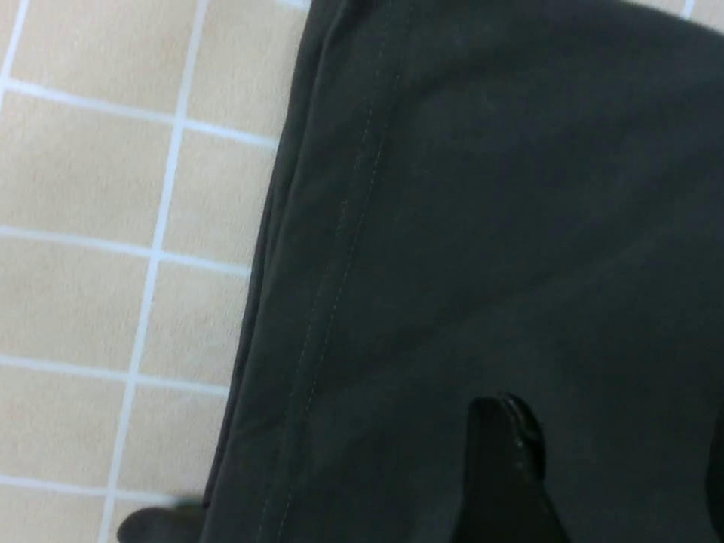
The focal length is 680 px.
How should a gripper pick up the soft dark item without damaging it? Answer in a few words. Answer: Pinch a folded edge gently.
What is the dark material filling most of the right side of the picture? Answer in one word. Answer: Fabric
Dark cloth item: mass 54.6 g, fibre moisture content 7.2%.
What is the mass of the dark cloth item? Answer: The dark cloth item has a mass of 54.6 g.
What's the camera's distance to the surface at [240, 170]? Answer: 205 millimeters.
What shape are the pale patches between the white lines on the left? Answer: They are roughly square.
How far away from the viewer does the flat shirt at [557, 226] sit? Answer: 217 millimeters.
